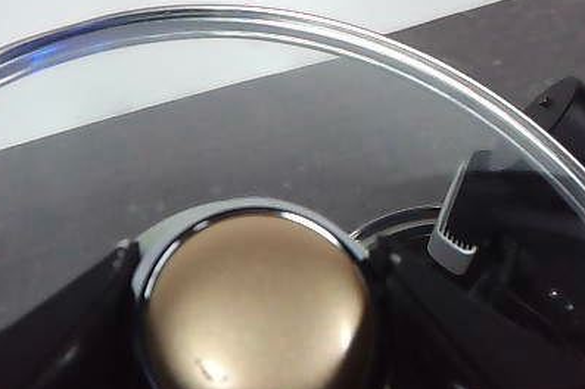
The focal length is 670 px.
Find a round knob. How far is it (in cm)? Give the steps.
Location: (260, 330)
Edges: (144, 338), (371, 320)
Apparent size = sqrt((371 - 144)**2 + (338 - 320)**2) = 228 px
Real size ~ 3.7 cm
Distance from the camera = focal length * real size / apparent size = 670 * 3.7 / 228 = 10.9 cm
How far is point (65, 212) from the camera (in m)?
0.773
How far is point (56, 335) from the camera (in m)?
0.093
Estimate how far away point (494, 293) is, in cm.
29.9
